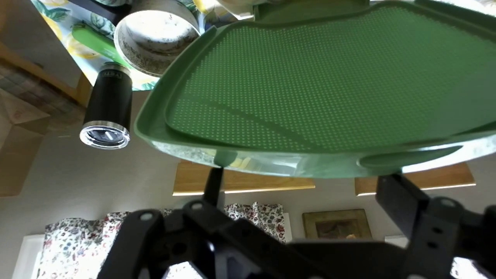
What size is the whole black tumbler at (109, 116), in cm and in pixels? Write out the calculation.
True size ≈ 19.0 cm
Endpoints: (101, 148), (123, 66)
Size in the image = √((123 − 101)² + (148 − 66)²) = 85 px
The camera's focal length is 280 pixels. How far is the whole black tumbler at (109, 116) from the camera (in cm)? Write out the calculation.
Depth = focal length × true size / size in the image = 280 × 19.0 / 85 = 62.6 cm
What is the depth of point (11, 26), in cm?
138.1
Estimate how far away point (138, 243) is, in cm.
9.2
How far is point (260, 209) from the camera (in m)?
1.417
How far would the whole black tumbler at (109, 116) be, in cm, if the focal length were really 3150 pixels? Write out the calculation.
Depth = focal length × true size / size in the image = 3150 × 19.0 / 85 = 704.1 cm
